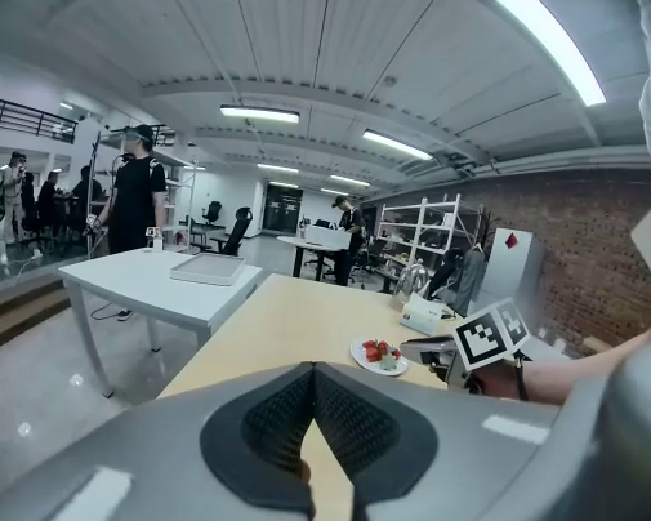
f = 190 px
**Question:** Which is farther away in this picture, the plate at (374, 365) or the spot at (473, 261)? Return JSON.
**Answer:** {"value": "spot at (473, 261)"}

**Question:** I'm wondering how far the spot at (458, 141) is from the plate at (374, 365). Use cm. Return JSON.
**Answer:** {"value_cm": 357.3}

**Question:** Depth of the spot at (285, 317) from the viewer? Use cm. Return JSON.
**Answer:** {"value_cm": 57.2}

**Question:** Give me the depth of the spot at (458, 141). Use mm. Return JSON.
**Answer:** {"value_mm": 2510}

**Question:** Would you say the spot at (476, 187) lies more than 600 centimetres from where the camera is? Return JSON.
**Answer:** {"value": false}

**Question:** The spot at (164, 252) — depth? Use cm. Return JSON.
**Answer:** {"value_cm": 93.0}

